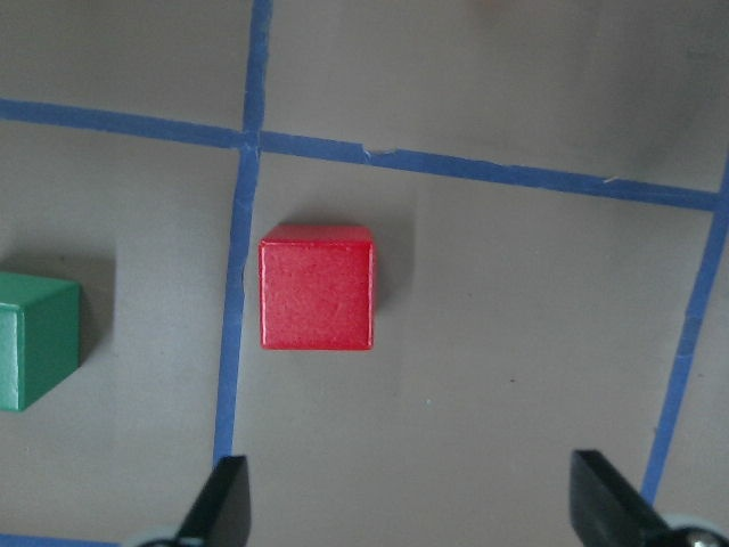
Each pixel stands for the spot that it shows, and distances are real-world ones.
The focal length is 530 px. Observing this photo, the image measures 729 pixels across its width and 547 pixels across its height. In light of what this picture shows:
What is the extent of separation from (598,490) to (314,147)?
0.642ft

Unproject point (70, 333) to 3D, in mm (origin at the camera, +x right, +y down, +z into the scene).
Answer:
(-150, 30, 267)

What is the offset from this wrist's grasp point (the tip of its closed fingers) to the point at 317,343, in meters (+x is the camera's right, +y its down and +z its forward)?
(-0.034, -0.027, 0.072)

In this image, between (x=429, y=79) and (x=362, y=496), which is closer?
(x=429, y=79)

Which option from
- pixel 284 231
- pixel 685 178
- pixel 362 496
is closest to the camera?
pixel 284 231

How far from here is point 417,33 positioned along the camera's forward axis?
0.25m

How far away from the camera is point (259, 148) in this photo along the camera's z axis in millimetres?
262

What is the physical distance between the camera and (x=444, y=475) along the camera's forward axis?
303mm

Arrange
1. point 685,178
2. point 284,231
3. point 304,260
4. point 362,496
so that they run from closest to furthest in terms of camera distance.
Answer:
point 304,260
point 284,231
point 685,178
point 362,496

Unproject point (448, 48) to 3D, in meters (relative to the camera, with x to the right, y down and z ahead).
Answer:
(0.039, -0.108, 0.255)

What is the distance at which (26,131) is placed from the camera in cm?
25.6

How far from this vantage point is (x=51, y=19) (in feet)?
0.81

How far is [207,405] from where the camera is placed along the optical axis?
29.0 centimetres

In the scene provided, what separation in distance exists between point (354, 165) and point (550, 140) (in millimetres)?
99

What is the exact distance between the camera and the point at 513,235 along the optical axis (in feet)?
0.90

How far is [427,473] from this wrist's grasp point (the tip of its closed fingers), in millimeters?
155

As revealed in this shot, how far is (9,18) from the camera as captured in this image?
9.67 inches

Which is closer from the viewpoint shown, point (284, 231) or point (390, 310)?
point (284, 231)

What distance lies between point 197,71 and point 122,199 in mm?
74

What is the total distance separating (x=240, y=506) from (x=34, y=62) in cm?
23.3

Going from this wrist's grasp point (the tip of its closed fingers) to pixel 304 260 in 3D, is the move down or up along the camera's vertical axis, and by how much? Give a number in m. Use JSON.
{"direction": "up", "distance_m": 0.063}

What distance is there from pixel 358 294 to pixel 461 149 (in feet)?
0.31

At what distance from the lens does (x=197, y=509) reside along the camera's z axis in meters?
0.12

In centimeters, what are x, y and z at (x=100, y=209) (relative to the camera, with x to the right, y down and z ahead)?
(-13.3, -3.2, 26.5)

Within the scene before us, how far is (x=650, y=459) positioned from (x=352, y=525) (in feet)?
0.58

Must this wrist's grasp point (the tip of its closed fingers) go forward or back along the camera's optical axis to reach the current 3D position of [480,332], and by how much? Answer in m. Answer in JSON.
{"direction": "forward", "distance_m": 0.126}
